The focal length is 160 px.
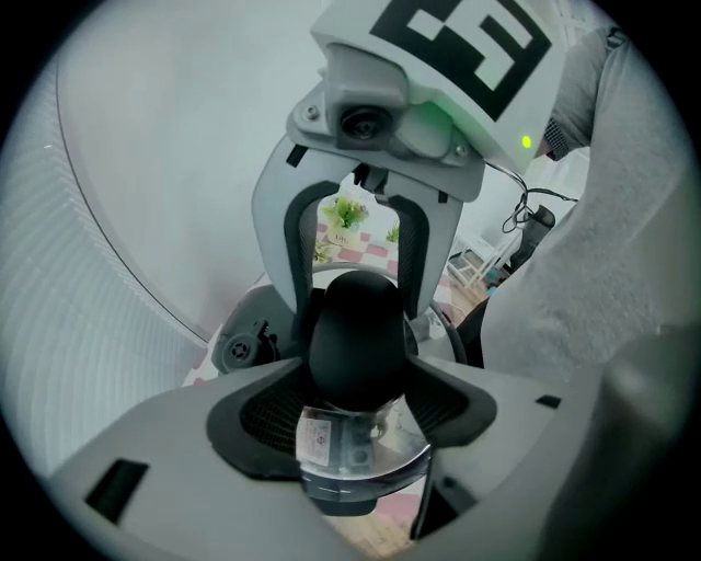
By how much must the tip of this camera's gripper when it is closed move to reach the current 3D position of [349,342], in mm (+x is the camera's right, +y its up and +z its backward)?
(-9, 11, 6)

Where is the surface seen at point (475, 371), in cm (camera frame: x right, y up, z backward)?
(6.2, -4.8, -6.5)

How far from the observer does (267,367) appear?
0.084m

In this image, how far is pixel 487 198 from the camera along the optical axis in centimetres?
126.1

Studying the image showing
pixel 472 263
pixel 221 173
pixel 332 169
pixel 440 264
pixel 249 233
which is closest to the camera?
pixel 332 169

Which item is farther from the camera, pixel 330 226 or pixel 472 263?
pixel 472 263

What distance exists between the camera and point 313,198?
7.9 centimetres

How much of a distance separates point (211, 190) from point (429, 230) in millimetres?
668

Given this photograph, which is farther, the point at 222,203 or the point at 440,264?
the point at 222,203

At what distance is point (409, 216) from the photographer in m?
0.089

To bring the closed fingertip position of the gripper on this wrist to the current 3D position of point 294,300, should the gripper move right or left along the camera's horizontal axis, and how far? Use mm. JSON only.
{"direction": "left", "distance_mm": 44}

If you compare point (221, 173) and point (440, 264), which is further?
point (221, 173)

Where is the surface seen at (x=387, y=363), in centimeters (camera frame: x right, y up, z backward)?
(2.3, -5.6, -10.0)

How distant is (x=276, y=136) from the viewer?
1.339 ft

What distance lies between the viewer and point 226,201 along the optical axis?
0.470m

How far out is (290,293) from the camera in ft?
0.318

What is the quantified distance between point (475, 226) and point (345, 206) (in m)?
1.724

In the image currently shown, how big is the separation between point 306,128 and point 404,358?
137 millimetres

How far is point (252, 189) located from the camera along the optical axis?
492 millimetres

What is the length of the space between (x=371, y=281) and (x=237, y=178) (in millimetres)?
609

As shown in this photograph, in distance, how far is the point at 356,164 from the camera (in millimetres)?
67

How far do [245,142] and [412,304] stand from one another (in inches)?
25.02

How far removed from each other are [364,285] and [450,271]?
1899 mm

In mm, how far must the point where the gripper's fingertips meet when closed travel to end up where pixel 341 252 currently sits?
499

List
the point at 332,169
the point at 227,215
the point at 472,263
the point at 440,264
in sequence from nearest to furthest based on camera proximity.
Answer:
the point at 332,169, the point at 440,264, the point at 227,215, the point at 472,263

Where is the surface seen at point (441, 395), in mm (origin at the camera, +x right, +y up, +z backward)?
(45, -59, -66)

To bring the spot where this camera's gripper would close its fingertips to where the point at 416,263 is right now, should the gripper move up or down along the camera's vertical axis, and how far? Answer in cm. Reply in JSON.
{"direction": "up", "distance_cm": 6.2}
